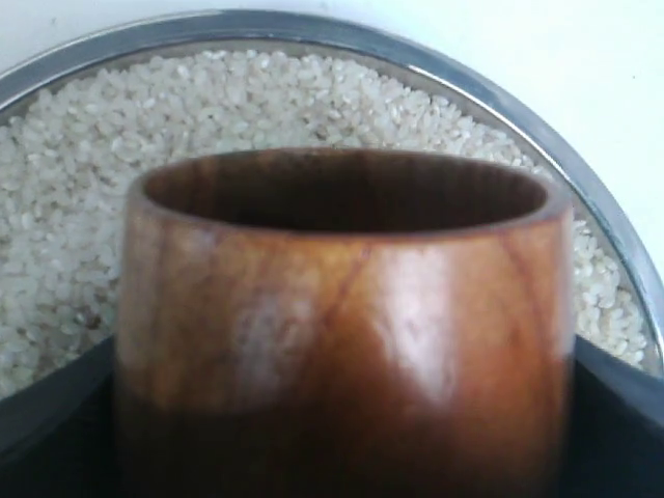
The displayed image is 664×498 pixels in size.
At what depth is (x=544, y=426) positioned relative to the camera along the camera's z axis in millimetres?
77

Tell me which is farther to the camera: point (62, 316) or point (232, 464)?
point (62, 316)

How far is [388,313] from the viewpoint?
0.064 meters

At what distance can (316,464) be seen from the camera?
65mm

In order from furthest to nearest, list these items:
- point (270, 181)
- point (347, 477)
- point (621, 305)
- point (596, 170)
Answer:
1. point (596, 170)
2. point (621, 305)
3. point (270, 181)
4. point (347, 477)

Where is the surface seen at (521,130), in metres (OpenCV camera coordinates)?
(0.054, -0.028, 0.146)

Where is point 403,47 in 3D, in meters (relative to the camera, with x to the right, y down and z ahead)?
(0.020, -0.051, 0.144)

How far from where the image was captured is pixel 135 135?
138mm

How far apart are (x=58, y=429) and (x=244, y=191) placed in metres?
0.061

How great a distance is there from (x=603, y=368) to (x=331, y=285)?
0.051 metres

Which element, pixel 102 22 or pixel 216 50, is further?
pixel 102 22

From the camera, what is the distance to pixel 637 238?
0.481ft

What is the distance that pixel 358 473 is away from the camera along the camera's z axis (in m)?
0.065

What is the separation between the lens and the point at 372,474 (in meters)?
0.065

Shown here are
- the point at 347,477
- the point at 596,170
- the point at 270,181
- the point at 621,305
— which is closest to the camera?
the point at 347,477

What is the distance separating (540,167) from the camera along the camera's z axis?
0.480 ft

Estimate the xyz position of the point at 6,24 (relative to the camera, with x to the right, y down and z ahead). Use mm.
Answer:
(-104, -65, 165)

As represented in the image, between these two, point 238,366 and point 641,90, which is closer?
point 238,366

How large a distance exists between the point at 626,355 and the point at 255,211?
111 mm

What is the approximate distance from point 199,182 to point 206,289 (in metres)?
0.048

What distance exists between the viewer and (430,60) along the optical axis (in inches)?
5.69
